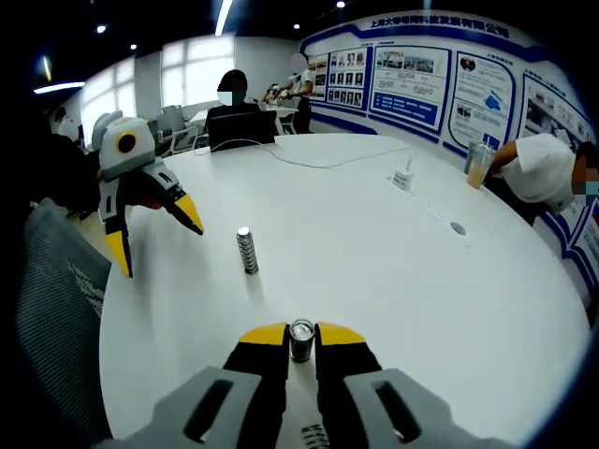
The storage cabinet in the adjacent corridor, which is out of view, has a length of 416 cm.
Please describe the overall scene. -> The photo shows an indoor room with a large white table, over which a gripper with yellow-tipped fingers holds a small metallic cylindrical object. Another robotic gripper is visible on the left, and several people are present around the room. Display panels with text and pictures cover the wall on the right, while bright windows are visible in the background.
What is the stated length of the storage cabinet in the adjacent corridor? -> The stated length of the storage cabinet is 416 cm.
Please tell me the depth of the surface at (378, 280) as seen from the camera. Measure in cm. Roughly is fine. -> The camera is 21 centimeters from the surface at (378, 280).
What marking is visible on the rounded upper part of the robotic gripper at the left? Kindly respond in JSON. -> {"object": "rounded upper part of the left robotic gripper", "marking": "a dark circle with a yellow-orange ring"}
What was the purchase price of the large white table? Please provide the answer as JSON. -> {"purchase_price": null, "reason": "The price of the table cannot be determined from the photo."}
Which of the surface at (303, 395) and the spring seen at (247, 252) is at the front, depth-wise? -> the surface at (303, 395)
